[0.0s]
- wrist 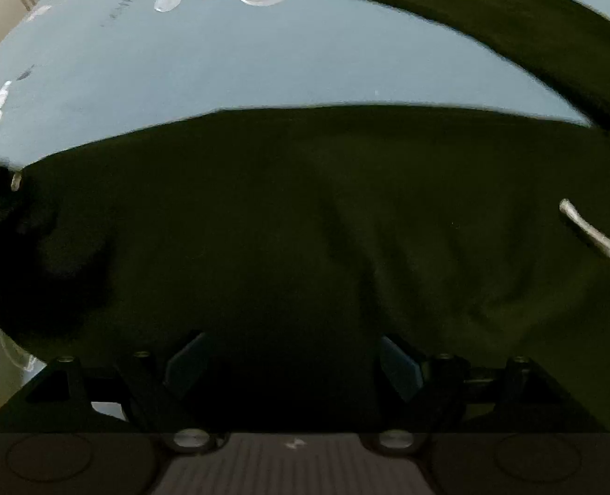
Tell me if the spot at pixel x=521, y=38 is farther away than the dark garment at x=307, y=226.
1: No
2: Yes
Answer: 2
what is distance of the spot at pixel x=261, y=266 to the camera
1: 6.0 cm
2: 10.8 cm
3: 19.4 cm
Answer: 3
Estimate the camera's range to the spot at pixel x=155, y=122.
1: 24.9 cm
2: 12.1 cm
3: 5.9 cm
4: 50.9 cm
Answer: 1
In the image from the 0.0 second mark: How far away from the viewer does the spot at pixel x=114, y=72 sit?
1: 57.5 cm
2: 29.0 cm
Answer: 2
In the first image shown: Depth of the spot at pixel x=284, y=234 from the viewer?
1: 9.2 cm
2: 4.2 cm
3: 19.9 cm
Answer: 3
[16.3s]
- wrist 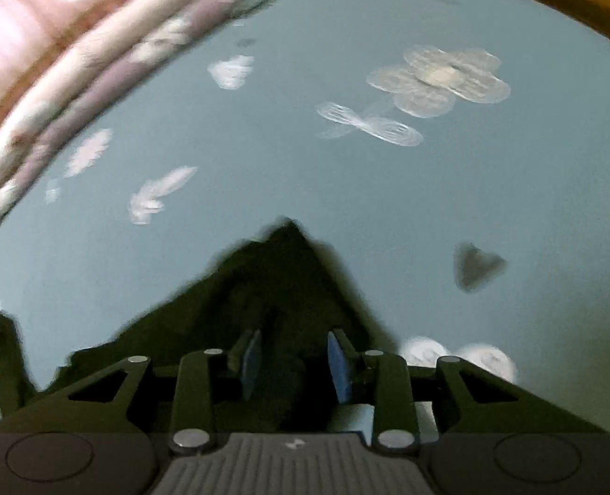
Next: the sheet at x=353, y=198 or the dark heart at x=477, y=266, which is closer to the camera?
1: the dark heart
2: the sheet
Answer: 1
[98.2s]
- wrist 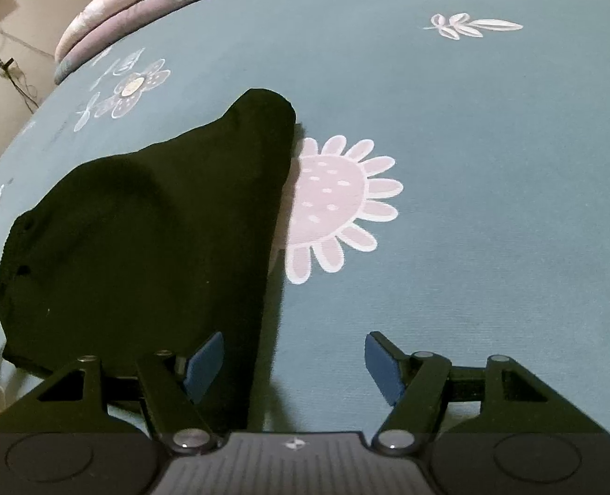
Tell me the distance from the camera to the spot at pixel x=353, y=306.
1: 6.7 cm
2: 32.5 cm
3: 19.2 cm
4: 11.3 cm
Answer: 3
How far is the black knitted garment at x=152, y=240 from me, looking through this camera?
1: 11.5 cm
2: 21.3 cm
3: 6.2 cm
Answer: 2
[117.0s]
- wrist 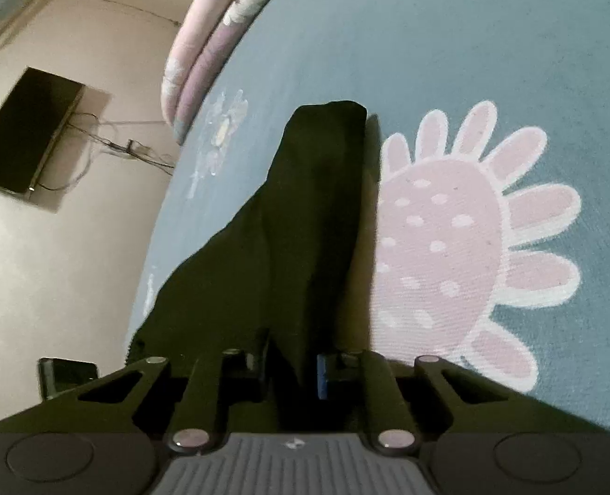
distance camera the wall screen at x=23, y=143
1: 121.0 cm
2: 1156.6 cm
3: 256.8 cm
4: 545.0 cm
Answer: 1
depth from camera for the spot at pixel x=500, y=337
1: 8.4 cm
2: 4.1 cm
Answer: 1
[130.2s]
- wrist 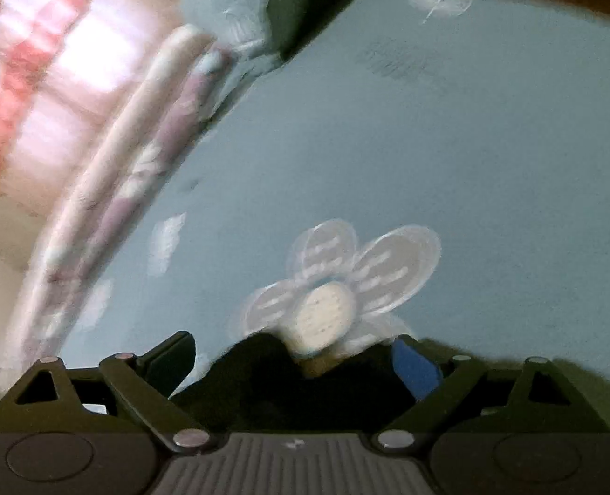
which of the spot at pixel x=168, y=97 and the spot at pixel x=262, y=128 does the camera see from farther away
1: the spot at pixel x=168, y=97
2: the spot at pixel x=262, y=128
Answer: 1
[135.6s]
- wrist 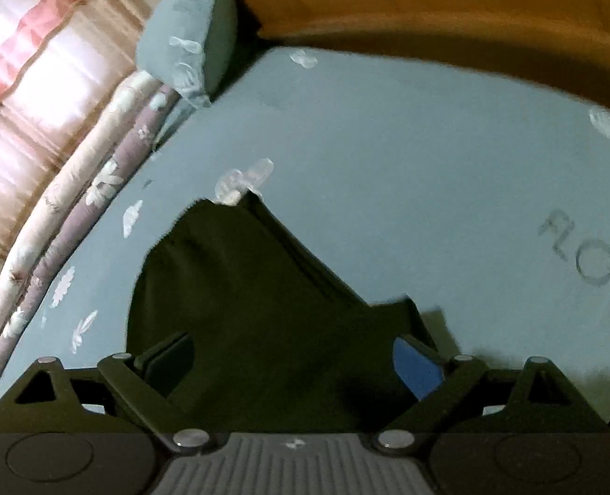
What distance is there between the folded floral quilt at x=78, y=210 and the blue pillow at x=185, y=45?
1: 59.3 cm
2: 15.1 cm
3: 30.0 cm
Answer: 1
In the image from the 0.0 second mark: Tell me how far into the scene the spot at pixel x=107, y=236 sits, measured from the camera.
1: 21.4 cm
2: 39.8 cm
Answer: 1
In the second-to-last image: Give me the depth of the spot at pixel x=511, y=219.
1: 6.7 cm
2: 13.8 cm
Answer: 2
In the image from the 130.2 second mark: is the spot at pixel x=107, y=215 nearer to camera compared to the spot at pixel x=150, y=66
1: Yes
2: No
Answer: 2
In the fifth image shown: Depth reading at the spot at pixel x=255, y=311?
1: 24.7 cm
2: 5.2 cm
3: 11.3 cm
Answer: 1
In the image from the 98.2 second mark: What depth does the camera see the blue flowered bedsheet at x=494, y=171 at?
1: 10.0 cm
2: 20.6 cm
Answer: 2
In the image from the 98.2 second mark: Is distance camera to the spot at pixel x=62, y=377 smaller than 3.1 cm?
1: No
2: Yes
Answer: 1
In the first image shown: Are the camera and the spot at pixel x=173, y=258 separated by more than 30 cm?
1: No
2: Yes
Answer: 1
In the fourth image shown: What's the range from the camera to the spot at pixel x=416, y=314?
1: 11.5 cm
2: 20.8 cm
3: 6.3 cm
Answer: 1
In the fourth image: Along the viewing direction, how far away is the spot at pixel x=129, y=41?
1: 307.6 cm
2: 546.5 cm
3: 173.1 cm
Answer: 3
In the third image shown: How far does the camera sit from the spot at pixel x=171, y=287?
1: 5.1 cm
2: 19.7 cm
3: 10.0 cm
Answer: 2
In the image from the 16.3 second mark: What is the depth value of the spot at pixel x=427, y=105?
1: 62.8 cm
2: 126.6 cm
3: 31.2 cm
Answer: 3
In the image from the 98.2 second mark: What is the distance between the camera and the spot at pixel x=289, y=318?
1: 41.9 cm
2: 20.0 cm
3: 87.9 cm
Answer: 2
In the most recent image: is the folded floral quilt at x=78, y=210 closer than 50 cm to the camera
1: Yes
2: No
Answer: 2
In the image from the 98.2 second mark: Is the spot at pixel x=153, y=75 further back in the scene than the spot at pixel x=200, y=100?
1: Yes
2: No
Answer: 1
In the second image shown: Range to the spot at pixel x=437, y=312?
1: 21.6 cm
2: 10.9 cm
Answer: 1
